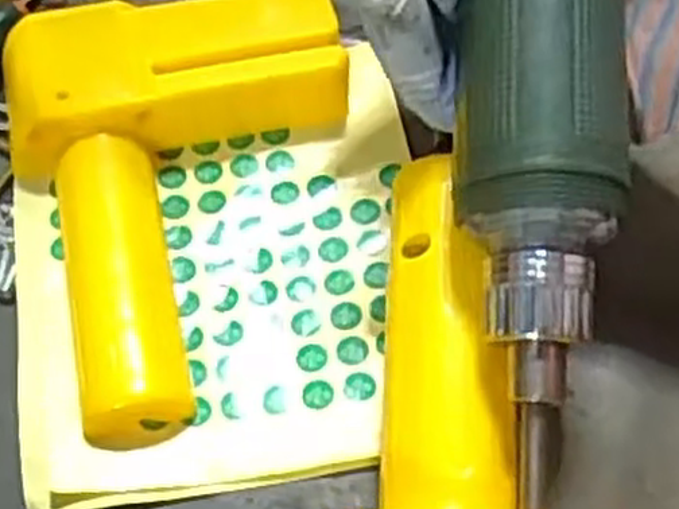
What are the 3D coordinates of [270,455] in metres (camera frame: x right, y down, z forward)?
(-0.020, 0.057, 0.273)

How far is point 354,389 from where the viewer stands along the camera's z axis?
282 mm

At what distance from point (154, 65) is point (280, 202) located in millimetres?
60

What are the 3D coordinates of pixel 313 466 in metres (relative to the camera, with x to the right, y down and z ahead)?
(-0.007, 0.059, 0.270)

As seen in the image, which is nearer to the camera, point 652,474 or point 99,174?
point 652,474

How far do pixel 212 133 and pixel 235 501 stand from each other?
12.5 centimetres

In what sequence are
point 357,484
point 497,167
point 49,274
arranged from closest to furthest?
point 497,167, point 357,484, point 49,274

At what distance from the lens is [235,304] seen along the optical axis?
300 millimetres

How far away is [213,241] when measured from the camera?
1.023 feet

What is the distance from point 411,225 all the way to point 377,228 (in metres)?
0.055

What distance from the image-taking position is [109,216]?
0.306m

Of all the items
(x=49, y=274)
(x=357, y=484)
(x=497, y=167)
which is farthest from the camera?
(x=49, y=274)

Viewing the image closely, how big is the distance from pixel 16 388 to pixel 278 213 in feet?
0.324

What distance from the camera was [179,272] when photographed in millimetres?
304

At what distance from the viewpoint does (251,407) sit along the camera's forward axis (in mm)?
282

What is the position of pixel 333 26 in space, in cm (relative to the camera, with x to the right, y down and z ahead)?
(-0.2, -7.6, 33.3)

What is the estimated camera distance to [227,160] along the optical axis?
0.327m

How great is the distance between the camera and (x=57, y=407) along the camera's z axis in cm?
27.9

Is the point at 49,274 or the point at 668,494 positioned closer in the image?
the point at 668,494

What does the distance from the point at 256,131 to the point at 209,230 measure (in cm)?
4.0

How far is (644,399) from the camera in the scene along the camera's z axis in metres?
0.284

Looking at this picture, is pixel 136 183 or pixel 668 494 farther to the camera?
pixel 136 183
